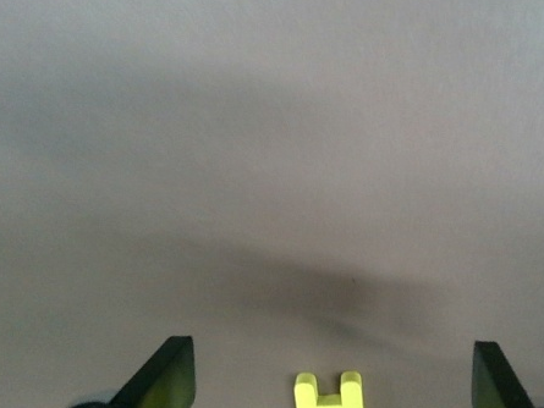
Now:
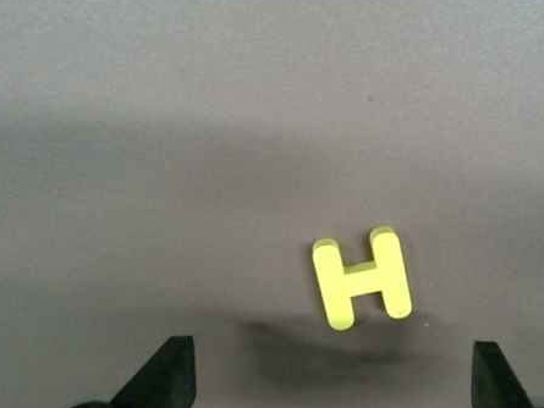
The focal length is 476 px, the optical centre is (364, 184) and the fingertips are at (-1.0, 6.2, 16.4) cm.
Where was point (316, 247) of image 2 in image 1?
[297, 382]
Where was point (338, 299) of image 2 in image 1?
out of view
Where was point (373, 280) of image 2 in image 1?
out of view
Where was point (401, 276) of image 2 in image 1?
out of view
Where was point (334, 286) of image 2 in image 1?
out of view
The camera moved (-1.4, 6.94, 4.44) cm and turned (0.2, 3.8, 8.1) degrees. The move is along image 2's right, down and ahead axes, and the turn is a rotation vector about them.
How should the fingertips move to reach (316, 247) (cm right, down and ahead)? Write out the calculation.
Same point in image 1: (297, 382)
Lens distortion: small
Without the rotation = (297, 382) rotated by (-0.2, -3.8, -8.1) degrees = (294, 396)
Shift in y = 396 − 247 = 149 px
Pixels from centre = 396 − 184 = 212 px
Depth = (focal length × move down − pixels from centre × move ahead) / shift = (476 × 6.94 − 212 × 4.44) / 149 = (3303.44 − 941.28) / 149 = 2362.16 / 149 = 15.9 cm
Right of the camera = (x − centre x) × depth / focal length = (316 − 364) × 15.9 / 476 = -1.6 cm
Down from the camera = (y − centre y) × depth / focal length = (247 − 184) × 15.9 / 476 = 2.1 cm
Offset = (right, down, depth) − fingertips = (-1.6, 2.1, 15.9) − (-1.0, 6.2, 16.4) = (-0.6, -4.1, -0.5) cm
Between the fingers? no
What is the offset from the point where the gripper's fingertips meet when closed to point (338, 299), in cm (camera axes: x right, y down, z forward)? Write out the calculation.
Same point in image 1: out of view, so can't triangulate
Depth by eye ≈ 15.9 cm
Right of the camera = (x − centre x) × depth / focal length = (338 − 364) × 15.9 / 476 = -0.9 cm
Down from the camera = (y − centre y) × depth / focal length = (299 − 184) × 15.9 / 476 = 3.8 cm
Offset = (right, down, depth) − fingertips = (-0.9, 3.8, 15.9) − (-1.0, 6.2, 16.4) = (0.1, -2.4, -0.5) cm
Between the fingers? no
